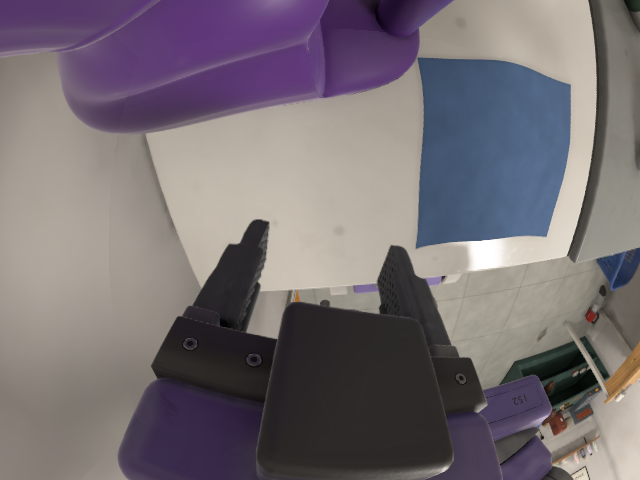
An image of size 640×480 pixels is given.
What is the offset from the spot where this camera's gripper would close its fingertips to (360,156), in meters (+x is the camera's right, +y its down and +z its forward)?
(0.038, -0.094, 0.110)

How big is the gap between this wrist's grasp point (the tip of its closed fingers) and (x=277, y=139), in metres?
0.16

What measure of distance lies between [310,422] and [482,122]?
0.31 metres

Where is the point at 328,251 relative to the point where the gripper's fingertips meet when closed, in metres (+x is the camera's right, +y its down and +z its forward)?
(0.006, 0.007, 0.170)

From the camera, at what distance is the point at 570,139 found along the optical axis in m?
0.23

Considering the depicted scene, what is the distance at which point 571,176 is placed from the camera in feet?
0.82

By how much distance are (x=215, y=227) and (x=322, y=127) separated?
0.18 m

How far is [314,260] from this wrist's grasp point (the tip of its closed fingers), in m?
0.18

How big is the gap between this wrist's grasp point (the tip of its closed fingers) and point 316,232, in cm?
15.9

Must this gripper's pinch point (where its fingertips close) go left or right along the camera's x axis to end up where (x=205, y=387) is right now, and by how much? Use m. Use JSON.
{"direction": "left", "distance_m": 0.032}

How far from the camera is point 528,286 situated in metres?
1.41

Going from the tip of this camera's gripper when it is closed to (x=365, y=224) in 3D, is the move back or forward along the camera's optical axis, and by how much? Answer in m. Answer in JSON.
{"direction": "forward", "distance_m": 0.150}

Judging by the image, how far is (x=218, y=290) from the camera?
94mm

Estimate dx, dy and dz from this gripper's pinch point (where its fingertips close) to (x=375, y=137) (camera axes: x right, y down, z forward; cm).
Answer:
(5.3, -11.2, 9.9)

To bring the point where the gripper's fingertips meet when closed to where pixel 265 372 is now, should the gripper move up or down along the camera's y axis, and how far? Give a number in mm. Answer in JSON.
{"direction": "down", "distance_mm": 26}

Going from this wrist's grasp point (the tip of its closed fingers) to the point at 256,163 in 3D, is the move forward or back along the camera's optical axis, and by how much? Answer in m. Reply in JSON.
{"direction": "forward", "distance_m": 0.118}

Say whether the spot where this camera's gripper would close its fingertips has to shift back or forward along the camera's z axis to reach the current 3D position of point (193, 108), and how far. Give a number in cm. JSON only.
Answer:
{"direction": "back", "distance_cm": 9.3}

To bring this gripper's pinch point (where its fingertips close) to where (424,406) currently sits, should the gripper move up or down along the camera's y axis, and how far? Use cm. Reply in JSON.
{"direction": "down", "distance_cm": 2.1}

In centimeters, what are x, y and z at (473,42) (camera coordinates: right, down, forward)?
(15.8, -20.4, 19.3)

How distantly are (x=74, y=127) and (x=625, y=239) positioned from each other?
0.93m
